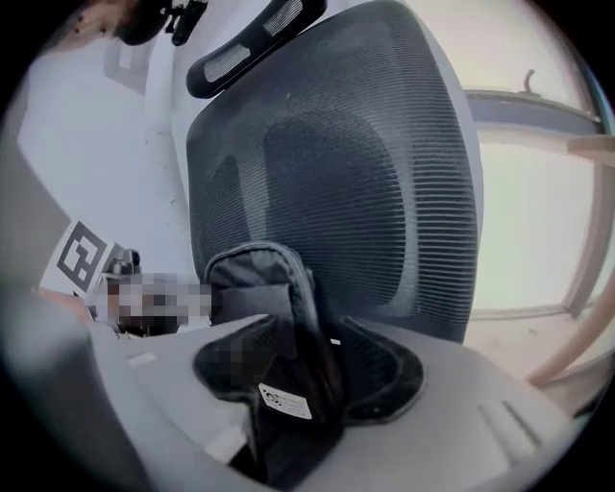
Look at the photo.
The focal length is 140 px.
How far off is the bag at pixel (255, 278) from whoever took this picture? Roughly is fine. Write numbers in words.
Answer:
five inches
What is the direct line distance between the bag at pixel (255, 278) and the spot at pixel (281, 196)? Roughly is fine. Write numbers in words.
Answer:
four inches
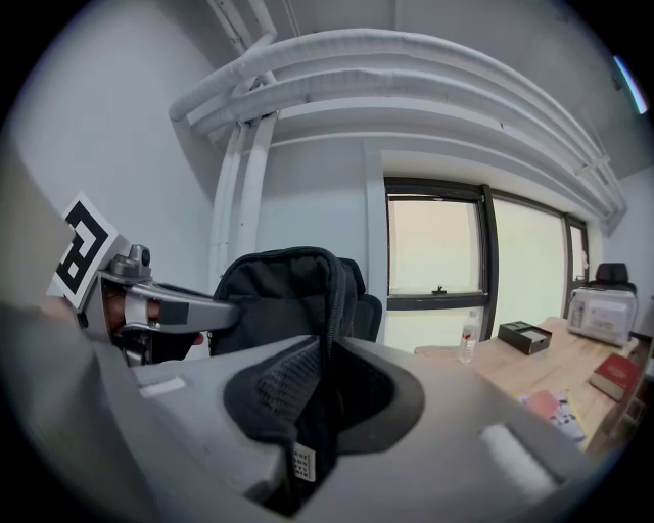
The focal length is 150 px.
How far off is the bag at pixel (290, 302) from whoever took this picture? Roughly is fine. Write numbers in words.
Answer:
six inches
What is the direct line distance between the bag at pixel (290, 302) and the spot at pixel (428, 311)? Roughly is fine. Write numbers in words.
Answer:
forty-seven inches
